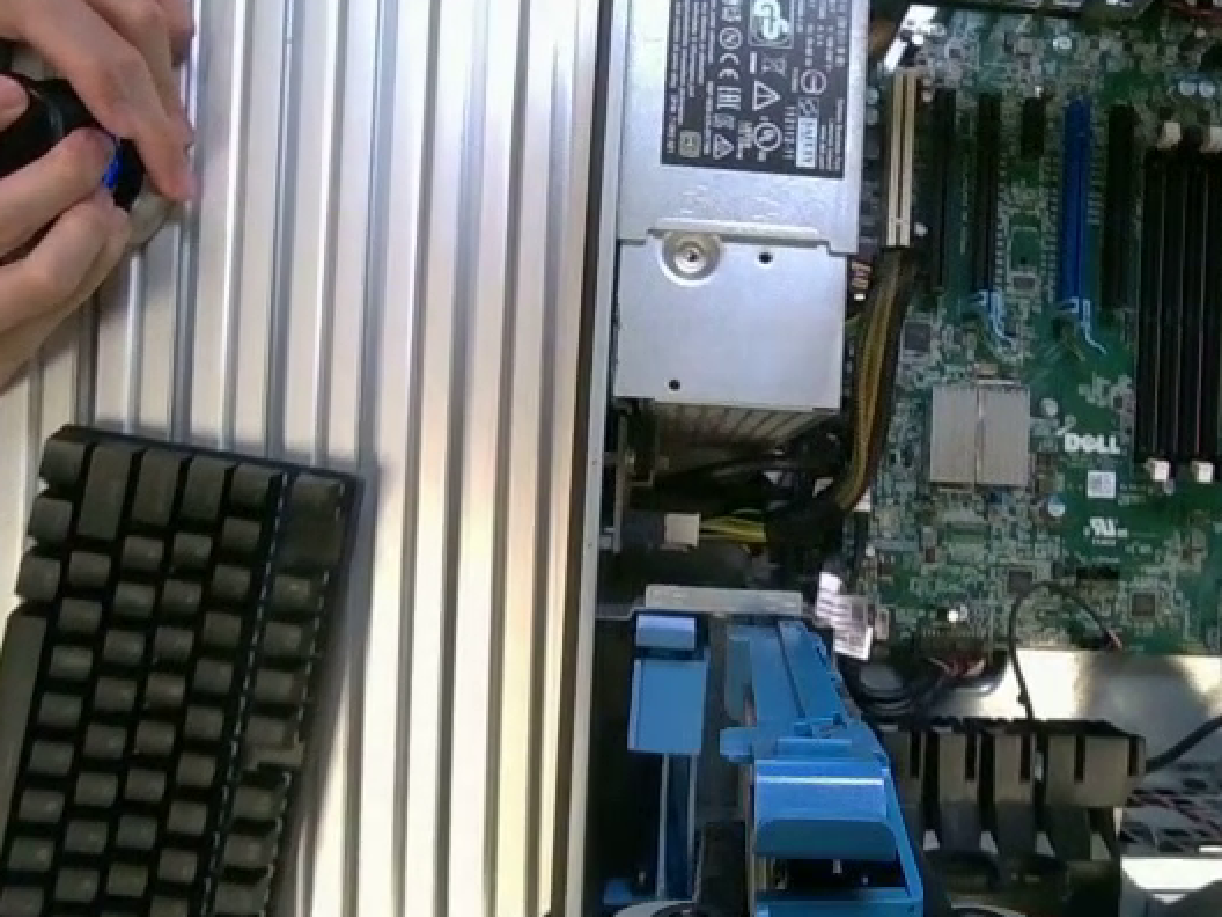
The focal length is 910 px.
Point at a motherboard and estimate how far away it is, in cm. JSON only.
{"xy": [1188, 362], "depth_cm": 40.2}
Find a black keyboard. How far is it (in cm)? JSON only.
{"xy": [179, 575], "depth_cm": 36.1}
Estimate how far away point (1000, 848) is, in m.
0.316
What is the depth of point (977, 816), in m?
0.322
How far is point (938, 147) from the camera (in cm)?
39.6
